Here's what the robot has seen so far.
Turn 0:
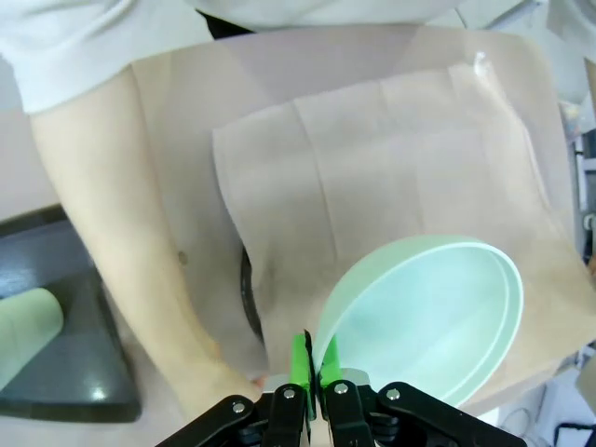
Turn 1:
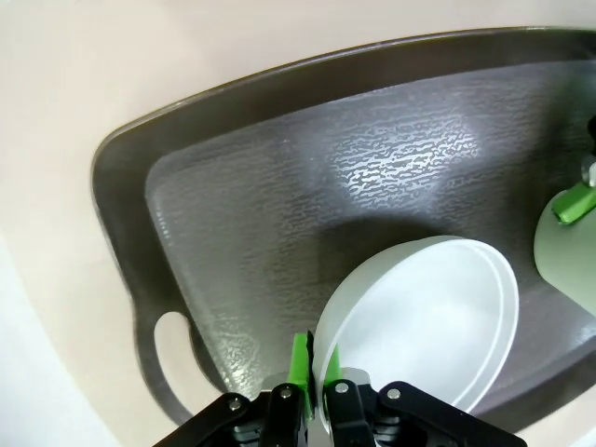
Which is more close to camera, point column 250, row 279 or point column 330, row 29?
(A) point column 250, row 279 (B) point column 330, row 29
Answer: B
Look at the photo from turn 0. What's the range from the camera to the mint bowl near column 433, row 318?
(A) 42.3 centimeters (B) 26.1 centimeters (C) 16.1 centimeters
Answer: C
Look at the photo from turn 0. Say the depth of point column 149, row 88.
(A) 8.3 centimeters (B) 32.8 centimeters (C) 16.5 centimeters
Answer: B
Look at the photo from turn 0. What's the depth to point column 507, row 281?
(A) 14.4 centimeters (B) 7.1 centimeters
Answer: A
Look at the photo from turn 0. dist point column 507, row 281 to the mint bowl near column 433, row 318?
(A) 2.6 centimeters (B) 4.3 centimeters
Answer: B
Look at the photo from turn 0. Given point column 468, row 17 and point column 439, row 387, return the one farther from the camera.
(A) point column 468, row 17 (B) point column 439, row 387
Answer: A
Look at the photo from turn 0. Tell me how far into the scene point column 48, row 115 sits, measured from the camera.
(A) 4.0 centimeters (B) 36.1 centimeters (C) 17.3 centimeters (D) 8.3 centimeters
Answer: C
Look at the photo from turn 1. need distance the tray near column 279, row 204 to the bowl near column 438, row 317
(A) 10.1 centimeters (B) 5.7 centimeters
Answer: A
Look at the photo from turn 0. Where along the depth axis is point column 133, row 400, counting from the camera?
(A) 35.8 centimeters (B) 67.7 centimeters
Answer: A
